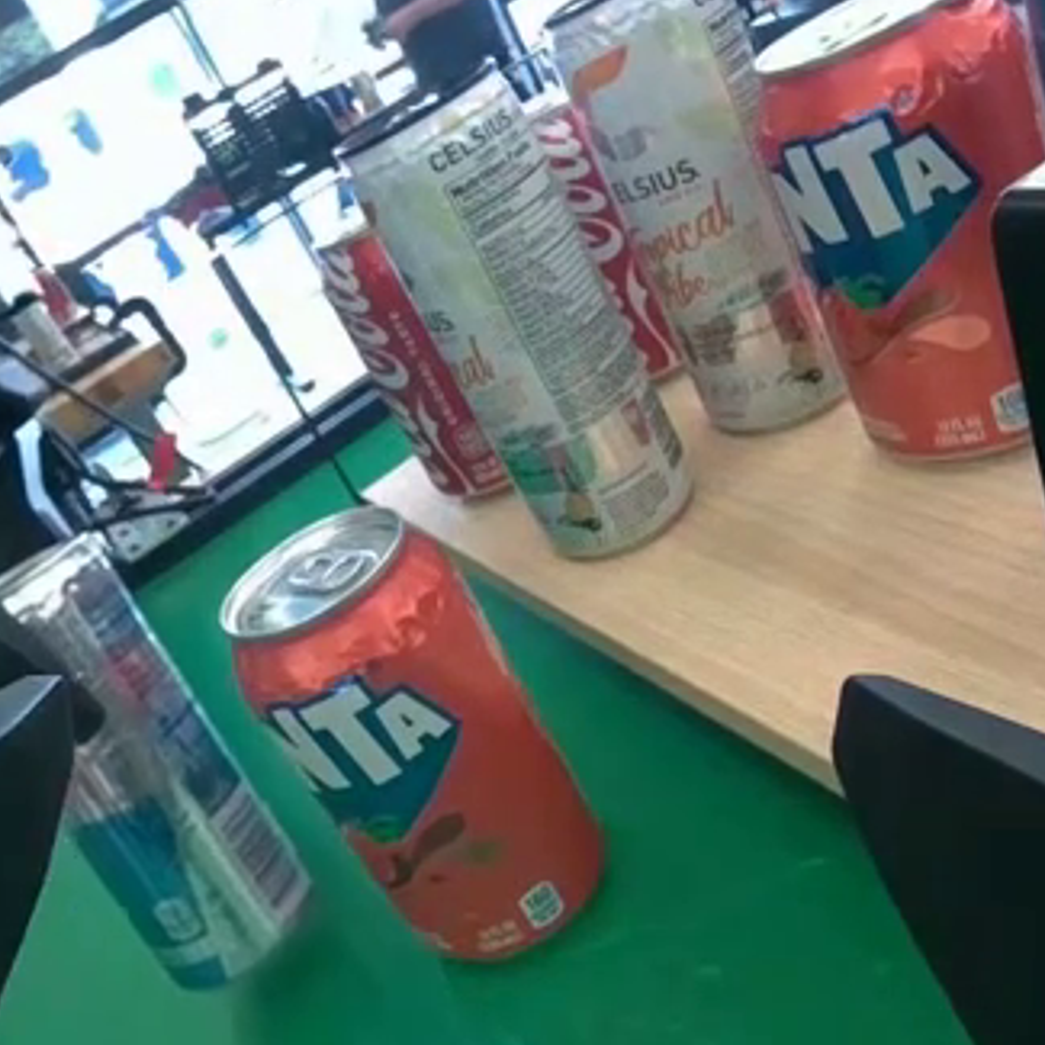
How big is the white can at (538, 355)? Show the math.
Actual size: about 15.2 cm
Opposite edges: (419, 106), (629, 543)
Size in the image = sqrt((629 - 419)^2 + (543 - 106)^2) = 485 px
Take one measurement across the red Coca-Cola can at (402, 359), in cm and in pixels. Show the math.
Actual size: about 11.8 cm
Opposite edges: (337, 240), (476, 494)
Size in the image = sqrt((476 - 337)^2 + (494 - 240)^2) = 290 px
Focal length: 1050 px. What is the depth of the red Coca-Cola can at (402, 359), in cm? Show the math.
Depth = focal length * actual size / size in the image = 1050 * 11.8 / 290 = 42.7 cm
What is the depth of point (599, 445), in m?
0.335
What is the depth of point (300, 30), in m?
3.035
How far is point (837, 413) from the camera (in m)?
0.355
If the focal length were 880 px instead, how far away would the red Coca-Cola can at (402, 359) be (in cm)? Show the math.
Depth = focal length * actual size / size in the image = 880 * 11.8 / 290 = 35.8 cm
